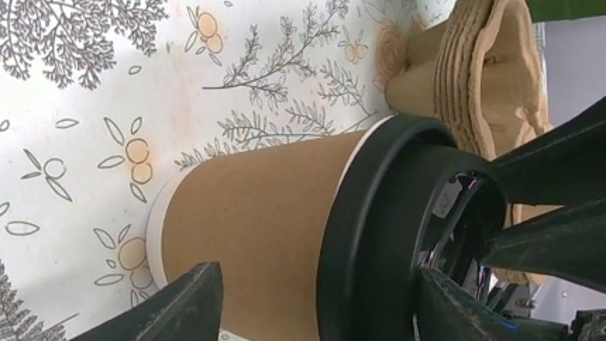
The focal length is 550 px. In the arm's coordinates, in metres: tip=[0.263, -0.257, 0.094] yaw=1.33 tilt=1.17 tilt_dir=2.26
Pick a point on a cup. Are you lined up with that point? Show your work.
Cup: at (320, 228)
Going straight down, the gripper lands at: (315, 279)
Error right in the image ≈ -0.006 m
Error up in the image ≈ 0.014 m
Image right, in the arm's axes = (cos(yaw), sin(yaw)) = (cos(1.33), sin(1.33)) = (0.238, 0.971)
Image up, in the arm's axes = (-sin(yaw), cos(yaw)) = (-0.971, 0.238)
Move = error right * image right + error up * image up = -0.006 * (0.238, 0.971) + 0.014 * (-0.971, 0.238) = (-0.015, -0.002) m
Target = tip + move = (0.263, -0.257) + (-0.015, -0.002) = (0.248, -0.259) m
Length of the move = sqrt((-0.015)^2 + (-0.002)^2) = 0.015 m
Lined up (within 0.02 m)? 0.015 < 0.02, so yes
